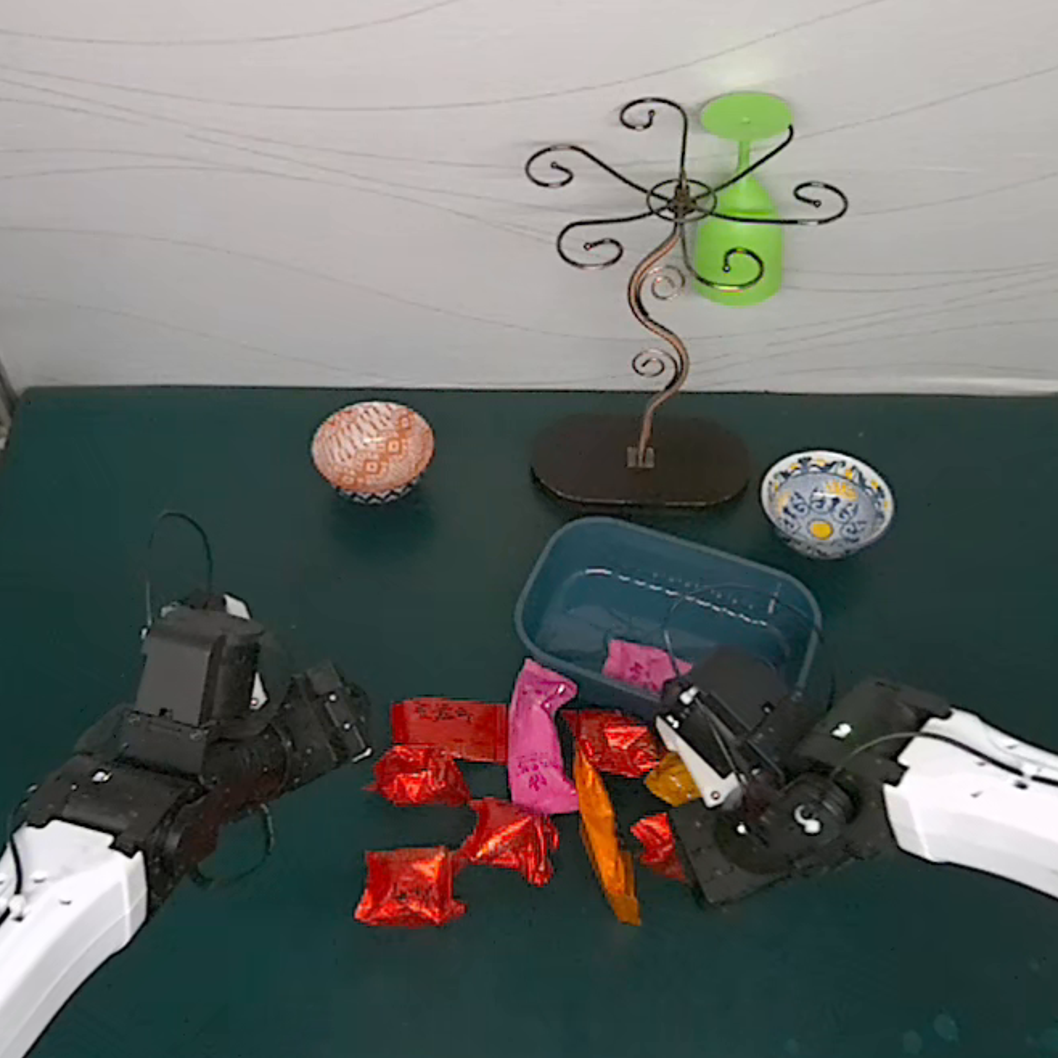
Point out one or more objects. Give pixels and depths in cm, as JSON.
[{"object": "blue yellow patterned small bowl", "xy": [836, 504], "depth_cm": 113.5}, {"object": "orange and blue patterned bowl", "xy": [372, 449], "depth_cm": 117.7}, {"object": "copper mug tree stand", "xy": [639, 460], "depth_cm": 117.1}]
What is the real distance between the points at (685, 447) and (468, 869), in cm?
48.5
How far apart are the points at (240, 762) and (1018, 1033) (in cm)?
58.4
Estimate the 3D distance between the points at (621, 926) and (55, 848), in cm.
46.9
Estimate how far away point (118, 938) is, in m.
0.564
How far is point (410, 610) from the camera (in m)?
0.993
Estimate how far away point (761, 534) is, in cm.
110.0
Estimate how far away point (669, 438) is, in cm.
115.1
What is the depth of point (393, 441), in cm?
117.7
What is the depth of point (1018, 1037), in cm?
83.5
